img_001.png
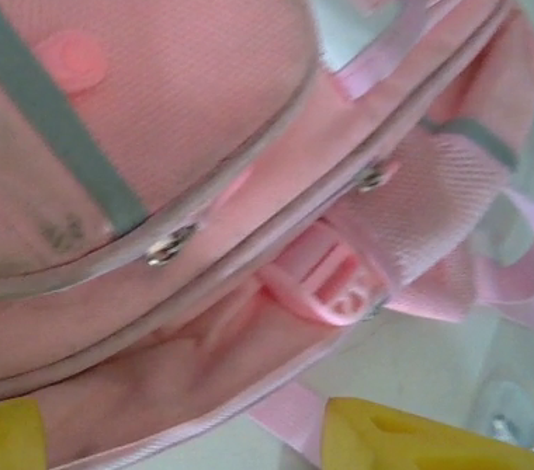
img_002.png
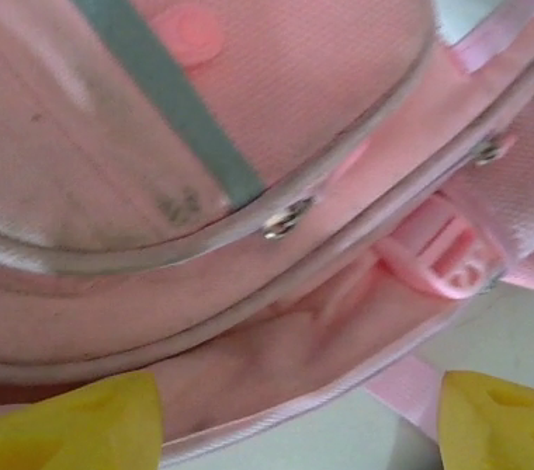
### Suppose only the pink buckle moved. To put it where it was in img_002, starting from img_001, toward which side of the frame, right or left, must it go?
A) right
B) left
A) right

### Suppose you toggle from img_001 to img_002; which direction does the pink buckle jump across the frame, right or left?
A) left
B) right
B) right

